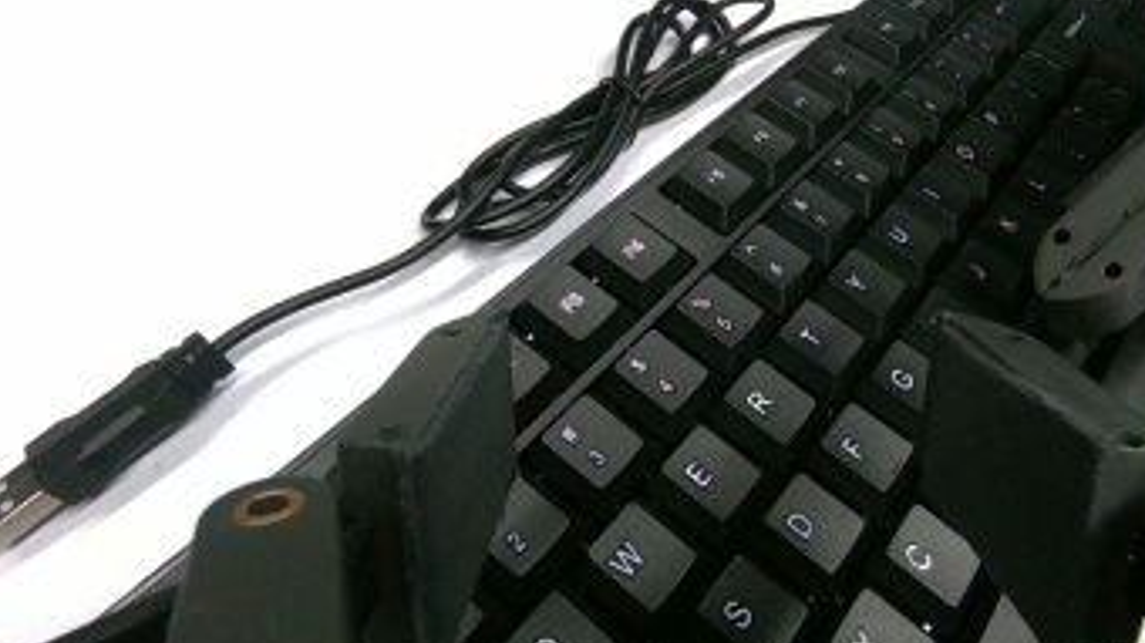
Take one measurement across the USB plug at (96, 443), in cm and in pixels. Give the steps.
Physical size ≈ 1.2 cm
Edge pixels: (76, 414), (116, 472)
Apparent size = √((116 − 76)² + (472 − 414)²) = 70 px
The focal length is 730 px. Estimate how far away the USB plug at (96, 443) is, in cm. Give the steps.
Distance from the camera = focal length × physical size ÷ apparent size = 730 × 1.2 ÷ 70 = 12.5 cm
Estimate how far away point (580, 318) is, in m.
0.14
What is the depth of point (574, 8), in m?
0.23
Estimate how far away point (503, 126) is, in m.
0.20
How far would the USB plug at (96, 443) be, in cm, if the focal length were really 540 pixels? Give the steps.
Distance from the camera = focal length × physical size ÷ apparent size = 540 × 1.2 ÷ 70 = 9.3 cm
